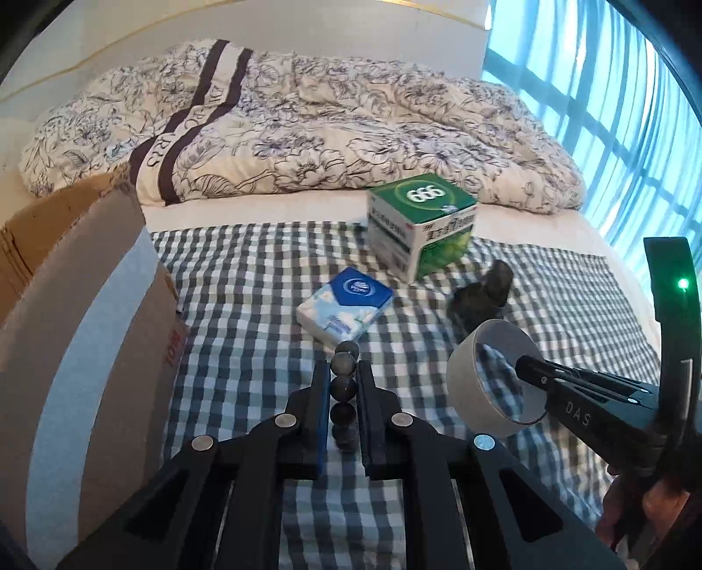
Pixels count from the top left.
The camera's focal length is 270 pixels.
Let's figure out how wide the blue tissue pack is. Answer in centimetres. 5.3 centimetres
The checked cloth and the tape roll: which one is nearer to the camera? The tape roll
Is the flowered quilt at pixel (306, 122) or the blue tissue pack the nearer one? The blue tissue pack
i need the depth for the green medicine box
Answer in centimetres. 21.0 centimetres
